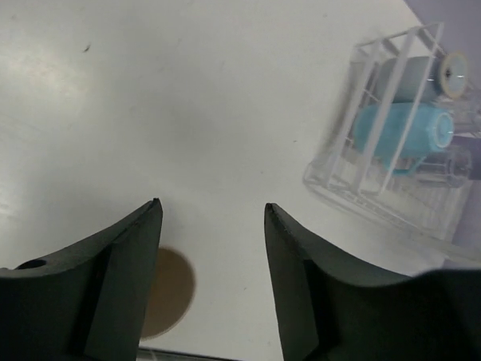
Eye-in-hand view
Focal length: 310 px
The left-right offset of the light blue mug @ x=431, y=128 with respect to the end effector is 26.9 cm right.
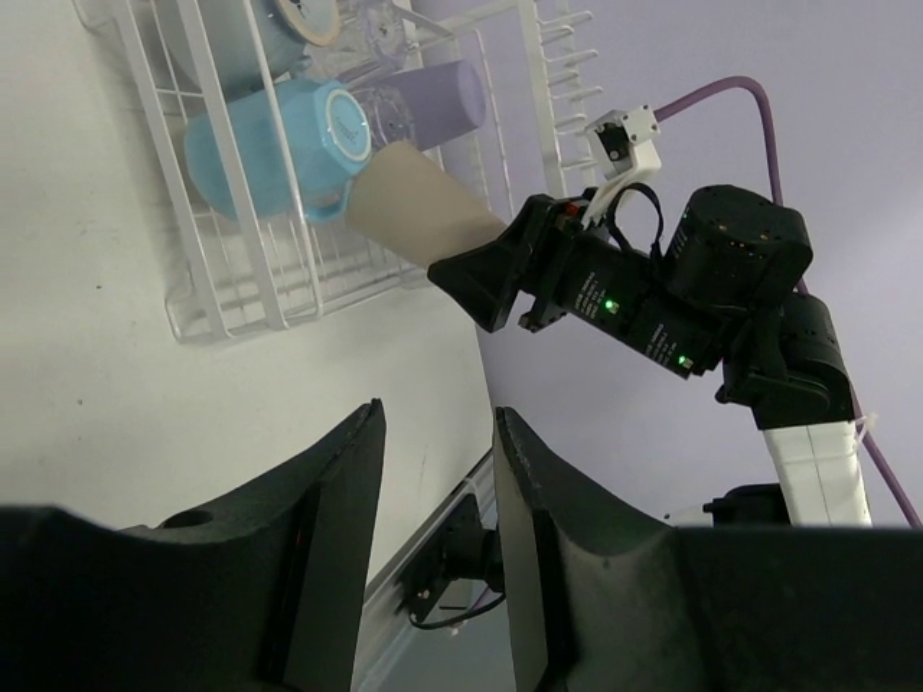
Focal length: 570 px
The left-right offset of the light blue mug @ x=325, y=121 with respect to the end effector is 8.2 cm left.
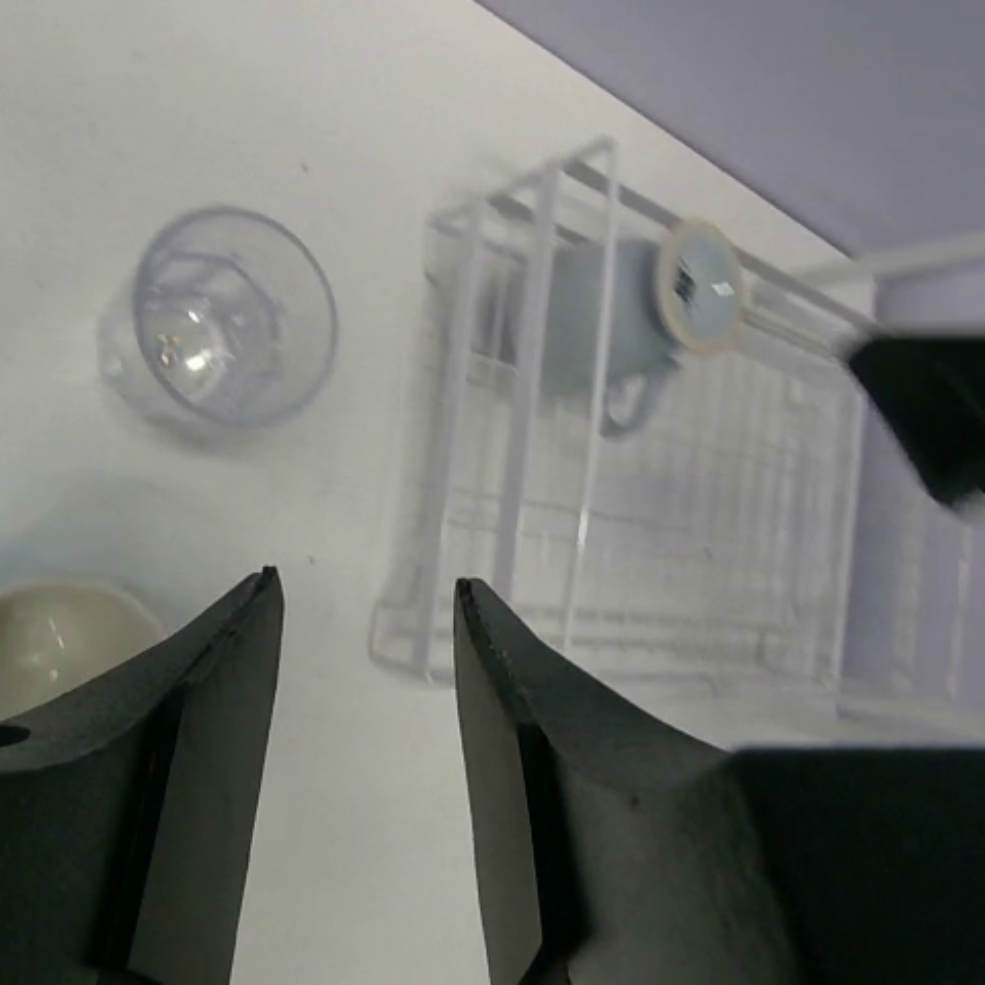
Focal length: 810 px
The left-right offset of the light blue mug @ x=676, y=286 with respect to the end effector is 13.6 cm right.
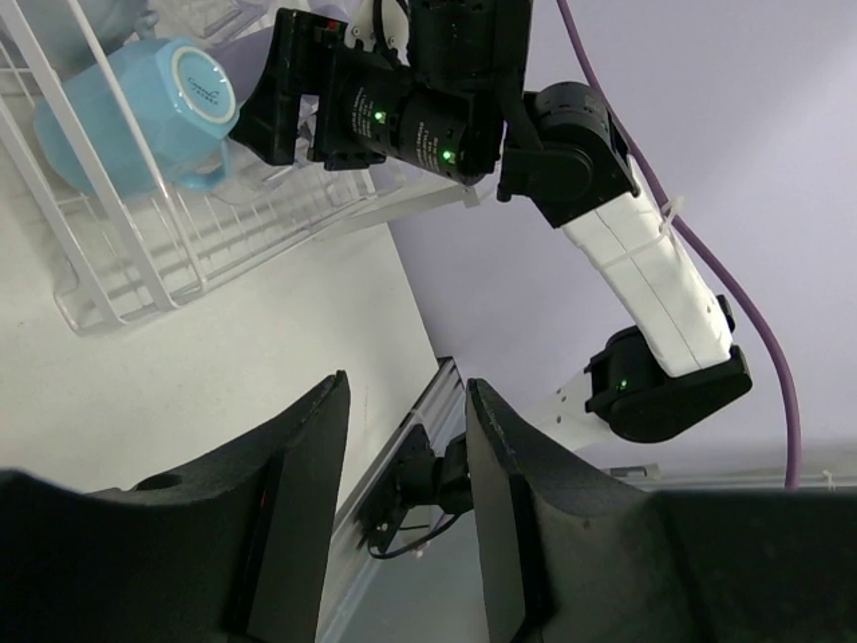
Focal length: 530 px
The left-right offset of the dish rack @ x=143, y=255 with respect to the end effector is 17.1 cm left.
